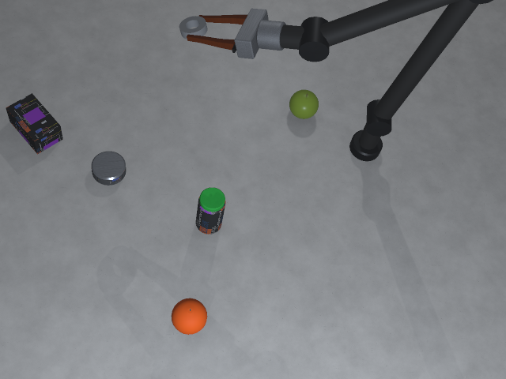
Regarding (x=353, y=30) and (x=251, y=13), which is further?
(x=251, y=13)

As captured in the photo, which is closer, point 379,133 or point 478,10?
point 379,133

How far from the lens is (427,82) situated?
2.11 m

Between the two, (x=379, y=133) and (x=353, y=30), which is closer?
(x=353, y=30)

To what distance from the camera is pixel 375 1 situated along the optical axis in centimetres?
224.7

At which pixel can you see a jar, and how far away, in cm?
(210, 210), 166.9 cm

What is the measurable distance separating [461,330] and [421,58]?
0.66 meters

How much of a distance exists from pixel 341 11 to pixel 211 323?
1.08 meters

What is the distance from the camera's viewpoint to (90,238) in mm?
1735

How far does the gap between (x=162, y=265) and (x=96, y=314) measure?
19.3cm

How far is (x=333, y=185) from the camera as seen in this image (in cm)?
189.3

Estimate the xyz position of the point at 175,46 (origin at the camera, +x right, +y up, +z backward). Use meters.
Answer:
(-0.221, 0.410, -2.059)

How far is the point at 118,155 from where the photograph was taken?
5.961 feet

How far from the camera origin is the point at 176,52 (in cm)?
204.8

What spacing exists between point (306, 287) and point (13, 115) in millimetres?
846

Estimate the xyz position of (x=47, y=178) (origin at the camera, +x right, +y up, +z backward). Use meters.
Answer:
(-0.513, 0.027, -1.799)

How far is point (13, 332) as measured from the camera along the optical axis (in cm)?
160.1

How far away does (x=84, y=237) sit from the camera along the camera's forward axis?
1734 mm
